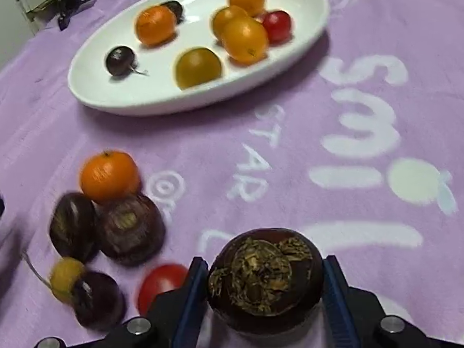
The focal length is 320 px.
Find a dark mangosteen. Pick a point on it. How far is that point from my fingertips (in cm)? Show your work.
Where the fingertips would meet: at (270, 272), depth ≈ 12.9 cm
Dark mangosteen: at (265, 280), depth ≈ 10.6 cm
Ahead = object depth - fingertip depth = 10.6 - 12.9 = -2.3 cm
Right of the fingertips ≈ -0.2 cm
Down from the fingertips ≈ -0.4 cm
Straight-line distance = √(ahead² + right² + down²) = √((-2.3)² + (-0.2)² + (-0.4)²) = 2.3 cm
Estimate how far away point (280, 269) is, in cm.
10.8
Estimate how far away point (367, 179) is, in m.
0.17
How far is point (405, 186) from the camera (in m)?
0.16
